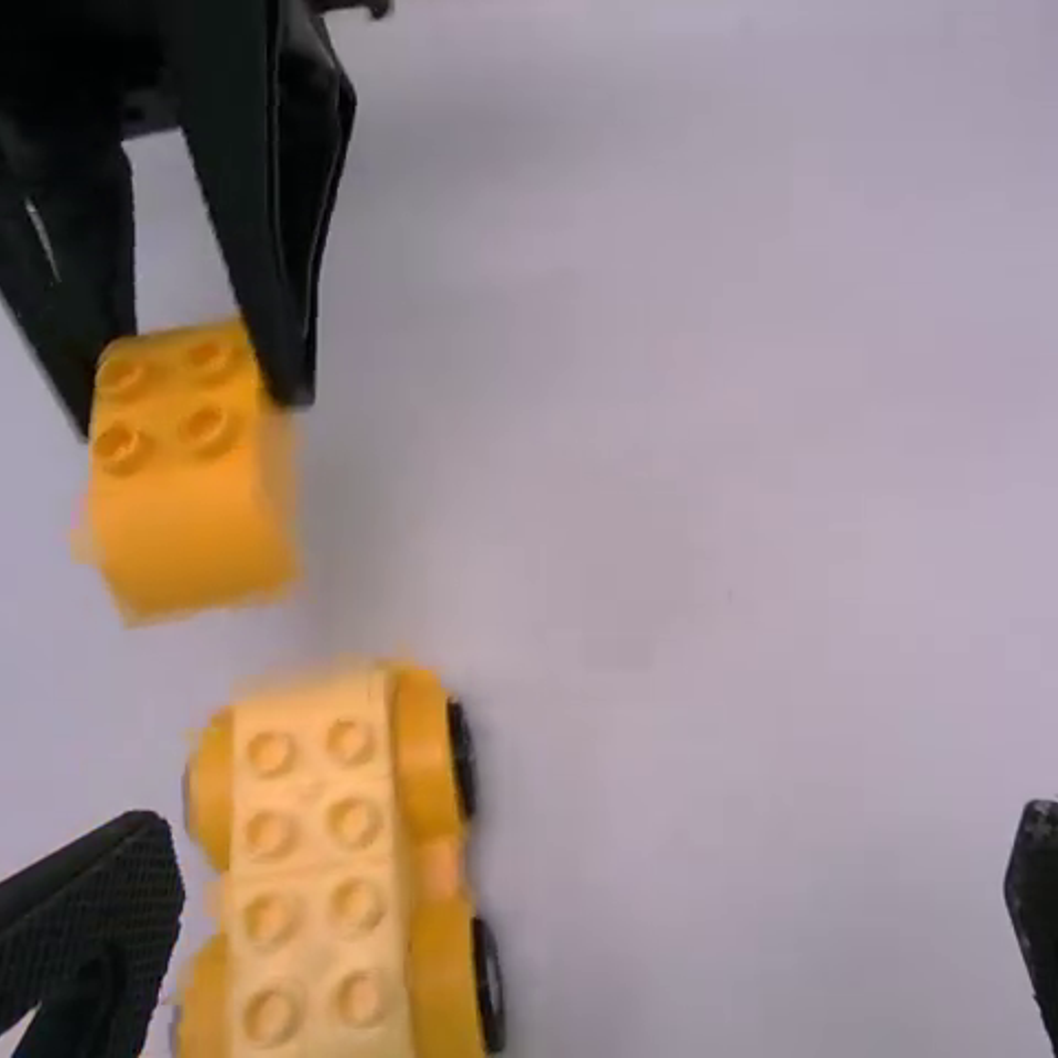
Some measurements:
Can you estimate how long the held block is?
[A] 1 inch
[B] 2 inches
[B] 2 inches
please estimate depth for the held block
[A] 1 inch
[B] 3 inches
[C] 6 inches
[C] 6 inches
